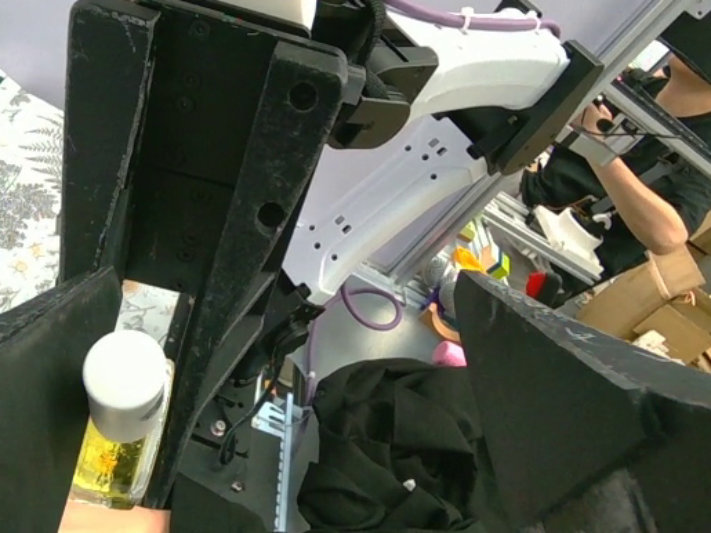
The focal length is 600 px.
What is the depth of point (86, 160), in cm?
15.5
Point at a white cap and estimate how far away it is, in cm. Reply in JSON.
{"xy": [126, 373], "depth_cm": 11.7}
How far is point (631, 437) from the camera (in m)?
0.07
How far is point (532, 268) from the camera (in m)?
1.27
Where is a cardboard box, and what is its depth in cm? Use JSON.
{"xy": [667, 276], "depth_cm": 286.2}
